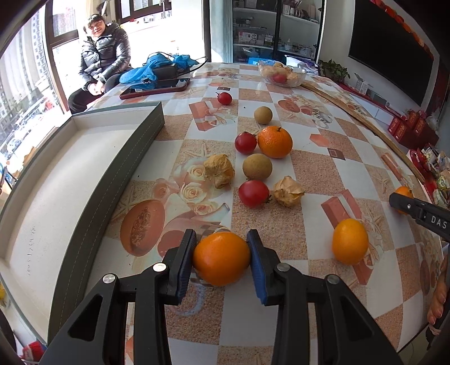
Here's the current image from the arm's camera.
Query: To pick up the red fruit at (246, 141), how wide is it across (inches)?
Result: I'd estimate 0.9 in.
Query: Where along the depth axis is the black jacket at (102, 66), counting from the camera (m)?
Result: I'd estimate 0.813 m.
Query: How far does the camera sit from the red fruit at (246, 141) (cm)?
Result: Depth: 17.2 cm.
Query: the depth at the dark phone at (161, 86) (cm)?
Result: I'd say 31.5 cm.
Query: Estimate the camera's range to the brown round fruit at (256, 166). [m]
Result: Approximately 0.148 m.
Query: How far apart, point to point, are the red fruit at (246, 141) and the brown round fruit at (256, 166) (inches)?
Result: Roughly 1.5 in.
